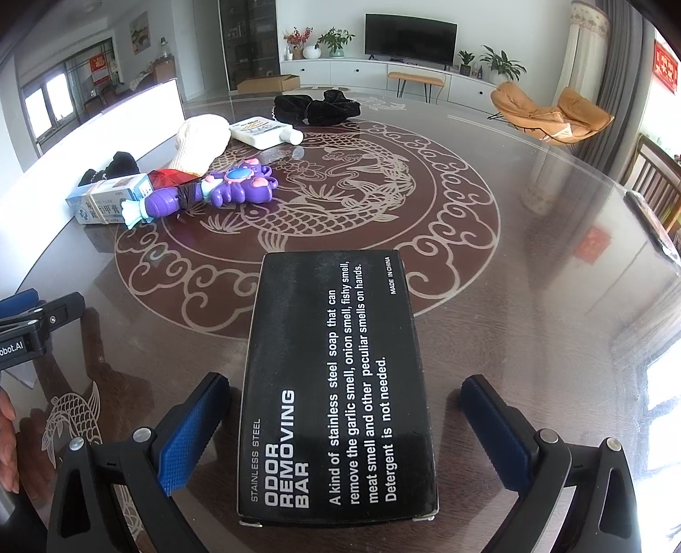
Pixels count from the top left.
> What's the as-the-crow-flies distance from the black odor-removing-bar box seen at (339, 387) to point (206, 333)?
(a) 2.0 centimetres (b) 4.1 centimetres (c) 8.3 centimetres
(c)
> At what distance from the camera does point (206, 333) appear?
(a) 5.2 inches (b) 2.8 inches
(a)
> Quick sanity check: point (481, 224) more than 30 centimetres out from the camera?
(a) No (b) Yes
(a)
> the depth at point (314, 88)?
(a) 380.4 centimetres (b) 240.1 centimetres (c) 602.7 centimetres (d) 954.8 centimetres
(b)
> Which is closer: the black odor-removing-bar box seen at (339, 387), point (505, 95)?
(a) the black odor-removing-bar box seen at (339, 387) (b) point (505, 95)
(a)
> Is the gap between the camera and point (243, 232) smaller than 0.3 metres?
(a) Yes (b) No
(a)
